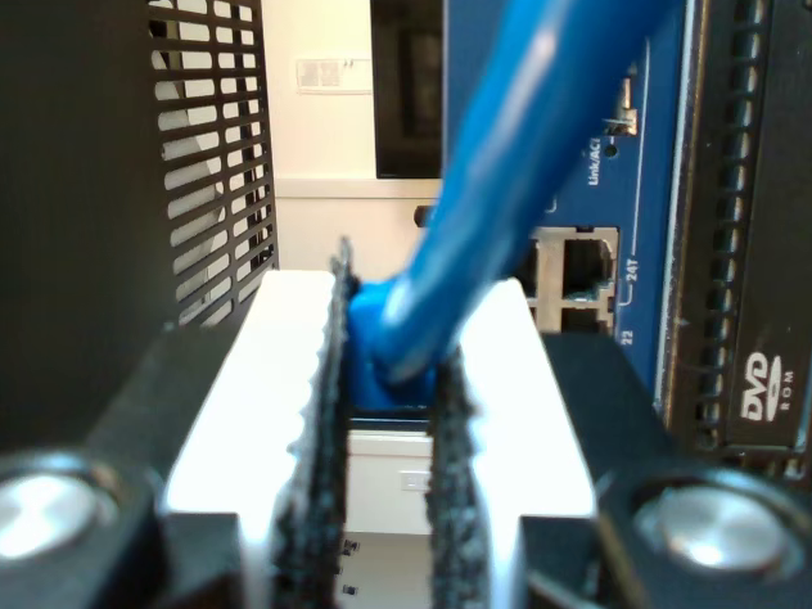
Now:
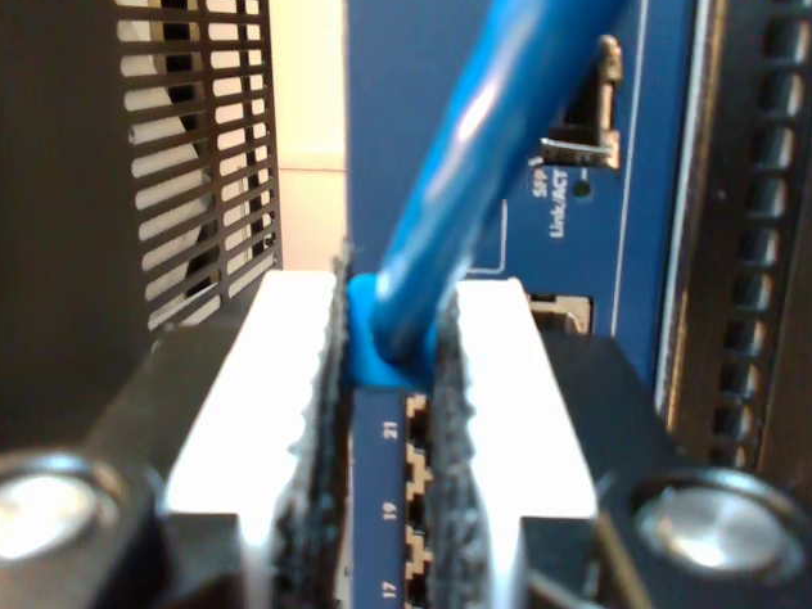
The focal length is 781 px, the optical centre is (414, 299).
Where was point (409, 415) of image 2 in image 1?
hidden
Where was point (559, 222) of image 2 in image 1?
[595, 174]
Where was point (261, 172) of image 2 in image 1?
[260, 189]
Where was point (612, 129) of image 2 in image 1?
[631, 108]
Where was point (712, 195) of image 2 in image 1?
[701, 145]
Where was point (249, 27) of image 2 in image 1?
[245, 56]
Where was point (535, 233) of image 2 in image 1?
[578, 182]
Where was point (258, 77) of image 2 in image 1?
[255, 102]
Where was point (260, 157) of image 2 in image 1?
[259, 175]
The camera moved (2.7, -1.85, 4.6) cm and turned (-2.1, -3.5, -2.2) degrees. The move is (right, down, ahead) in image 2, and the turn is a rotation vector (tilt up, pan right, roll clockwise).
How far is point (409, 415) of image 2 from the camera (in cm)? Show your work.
Same point in image 1: hidden, so can't triangulate
Depth by eye: about 12.2 cm
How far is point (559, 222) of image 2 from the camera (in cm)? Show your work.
Same point in image 1: (595, 174)
Lens distortion: small
With the camera's turn undone = (595, 174) rotated by (2.1, 3.5, 2.2) degrees = (653, 150)
Disparity in x = 653 - 559 = 94 px
Pixels from centre = 653 - 414 = 239 px
Depth = (focal length * move right - pixels from centre * move ahead) / disparity = (781 * 2.7 - 239 * 4.6) / 94 = (2108.7 - 1099.4) / 94 = 1009.3 / 94 = 10.7 cm
